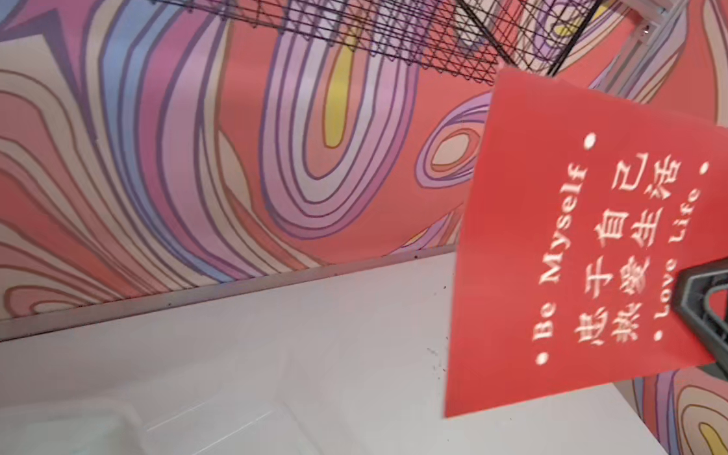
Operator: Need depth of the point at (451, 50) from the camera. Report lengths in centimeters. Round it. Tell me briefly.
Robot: Along the camera's viewing axis, the point at (451, 50) is 54 centimeters out.
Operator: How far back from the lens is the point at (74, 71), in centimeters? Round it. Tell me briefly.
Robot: The camera sees the point at (74, 71) at a depth of 40 centimeters.
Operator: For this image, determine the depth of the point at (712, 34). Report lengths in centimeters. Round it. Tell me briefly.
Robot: Seen from the camera, the point at (712, 34) lies at a depth of 57 centimeters.
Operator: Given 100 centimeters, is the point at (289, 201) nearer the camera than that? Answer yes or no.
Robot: yes
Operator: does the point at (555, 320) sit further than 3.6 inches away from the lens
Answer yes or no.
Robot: yes
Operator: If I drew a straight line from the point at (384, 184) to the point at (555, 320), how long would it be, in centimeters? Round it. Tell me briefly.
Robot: Between the point at (384, 184) and the point at (555, 320), the distance is 51 centimeters.
